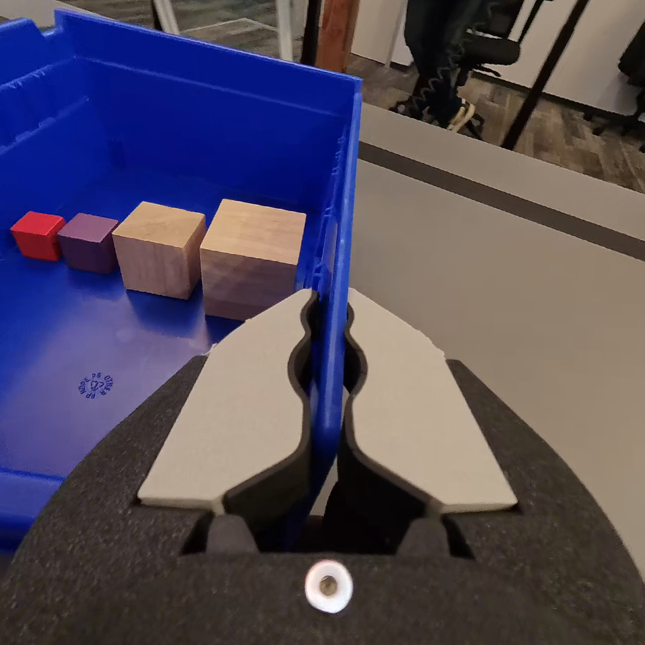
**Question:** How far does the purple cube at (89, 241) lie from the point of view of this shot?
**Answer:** 220 millimeters

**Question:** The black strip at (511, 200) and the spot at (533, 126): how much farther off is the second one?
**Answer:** 2702 millimeters

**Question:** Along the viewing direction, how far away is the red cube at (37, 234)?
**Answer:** 223 millimeters

